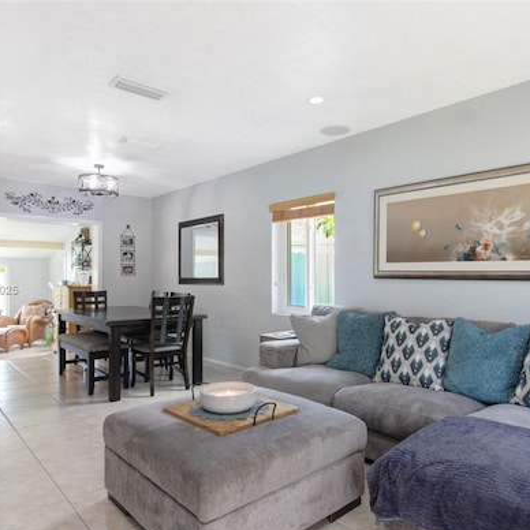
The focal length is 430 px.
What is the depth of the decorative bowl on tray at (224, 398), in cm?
198.1
